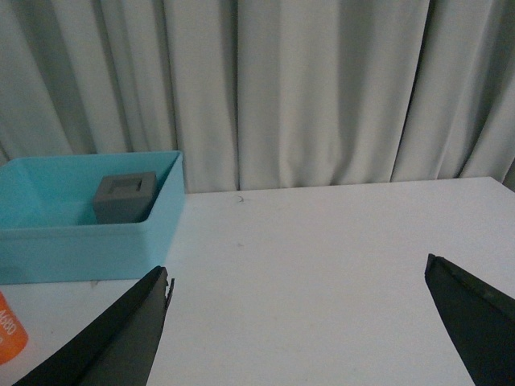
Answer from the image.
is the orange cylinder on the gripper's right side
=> no
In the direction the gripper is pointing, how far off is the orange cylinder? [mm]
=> 147 millimetres
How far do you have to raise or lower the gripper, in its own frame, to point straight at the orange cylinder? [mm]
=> down: 232 millimetres
